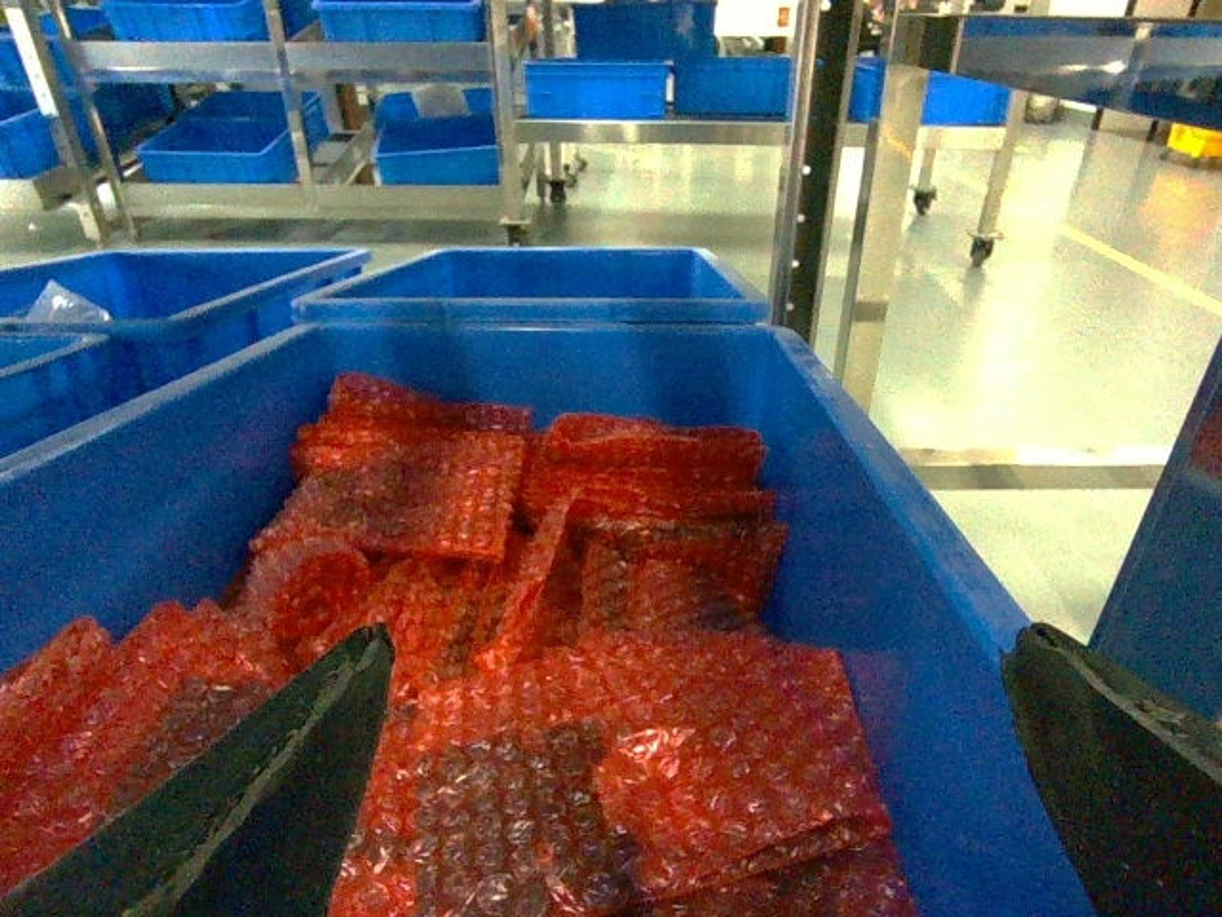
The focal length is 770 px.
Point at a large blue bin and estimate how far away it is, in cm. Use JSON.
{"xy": [608, 277], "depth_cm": 98.0}
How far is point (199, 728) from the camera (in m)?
0.251
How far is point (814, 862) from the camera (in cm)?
22.4
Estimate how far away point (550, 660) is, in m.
0.297
